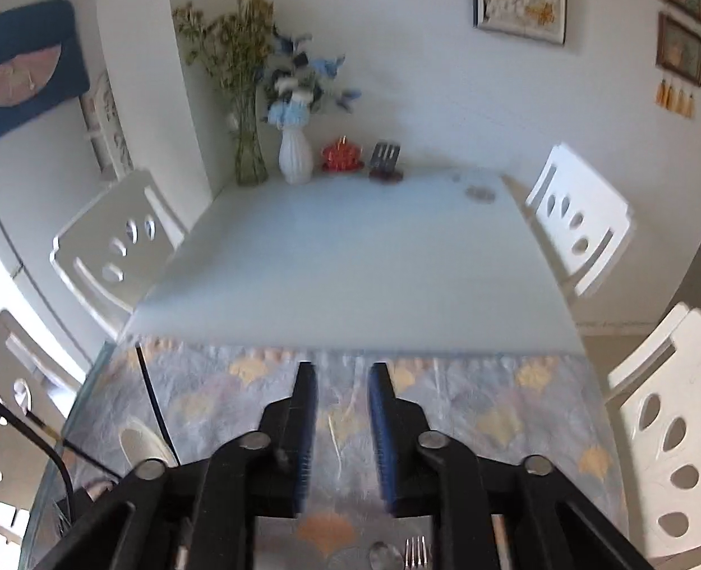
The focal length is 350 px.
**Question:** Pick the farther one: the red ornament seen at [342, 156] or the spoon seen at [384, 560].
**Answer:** red ornament

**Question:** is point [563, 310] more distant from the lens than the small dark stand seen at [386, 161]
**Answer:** no

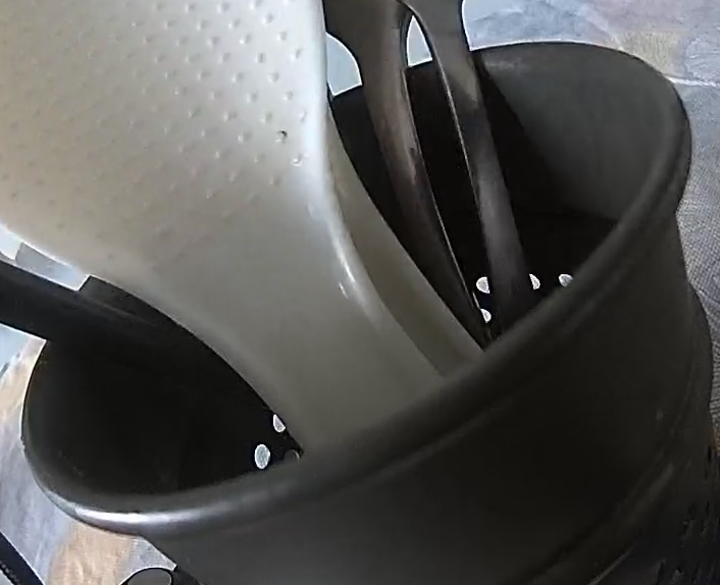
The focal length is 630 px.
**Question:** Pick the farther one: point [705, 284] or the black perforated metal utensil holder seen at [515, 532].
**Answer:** point [705, 284]

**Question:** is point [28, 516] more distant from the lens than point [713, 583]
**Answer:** yes

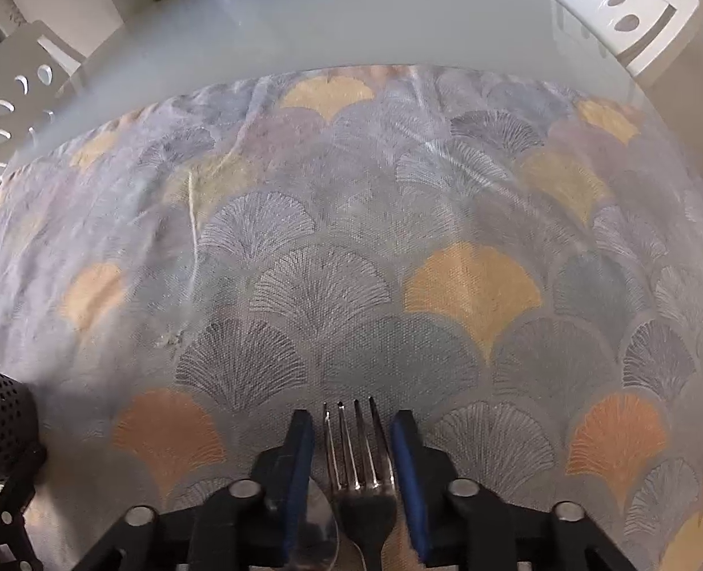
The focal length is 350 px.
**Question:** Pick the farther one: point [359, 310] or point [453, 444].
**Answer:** point [359, 310]

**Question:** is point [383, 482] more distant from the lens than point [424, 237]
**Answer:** no

